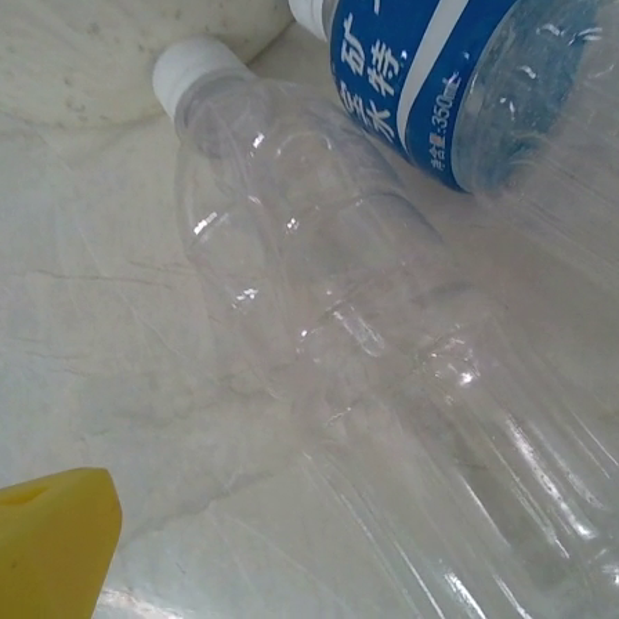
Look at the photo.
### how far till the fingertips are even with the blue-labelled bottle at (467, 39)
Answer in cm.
Roughly 6.3 cm ahead of the tips.

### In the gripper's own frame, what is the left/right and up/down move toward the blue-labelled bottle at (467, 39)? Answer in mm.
The gripper should go 18 mm to the right and 69 mm up.

